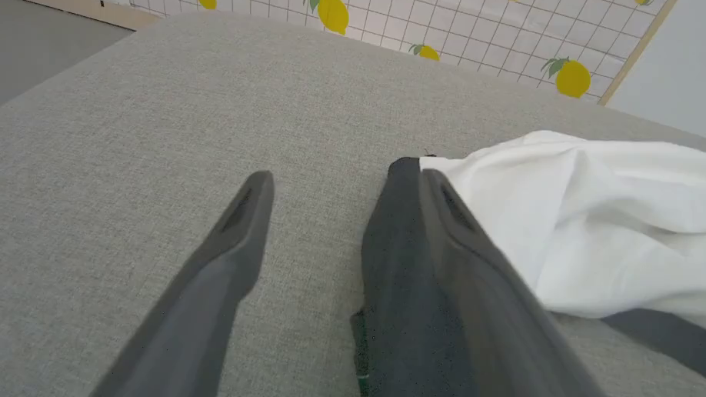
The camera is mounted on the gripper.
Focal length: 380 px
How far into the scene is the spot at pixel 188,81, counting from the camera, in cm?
28.7 centimeters.
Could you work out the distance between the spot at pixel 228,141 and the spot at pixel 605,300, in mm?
229 millimeters.
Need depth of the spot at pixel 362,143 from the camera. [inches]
10.4 inches.
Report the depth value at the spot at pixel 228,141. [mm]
243 millimeters.
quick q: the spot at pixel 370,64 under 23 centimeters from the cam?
No.
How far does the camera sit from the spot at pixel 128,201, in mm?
198 millimeters.
